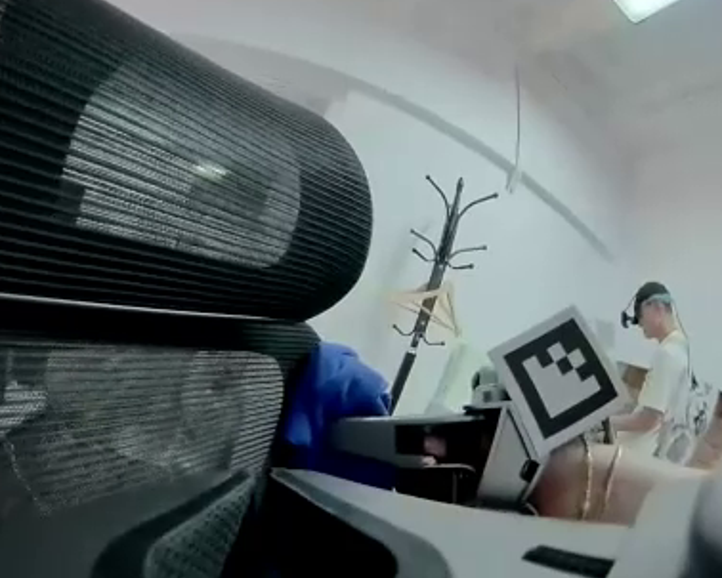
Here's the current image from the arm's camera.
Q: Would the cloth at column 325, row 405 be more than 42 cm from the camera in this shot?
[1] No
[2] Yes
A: 1
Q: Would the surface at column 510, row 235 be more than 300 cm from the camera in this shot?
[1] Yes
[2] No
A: 2
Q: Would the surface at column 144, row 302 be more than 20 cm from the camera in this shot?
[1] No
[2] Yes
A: 1
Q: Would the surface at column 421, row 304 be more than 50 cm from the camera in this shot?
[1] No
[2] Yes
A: 2
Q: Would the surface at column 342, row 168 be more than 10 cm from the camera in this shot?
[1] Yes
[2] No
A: 1
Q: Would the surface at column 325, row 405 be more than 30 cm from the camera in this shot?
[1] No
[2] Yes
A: 1
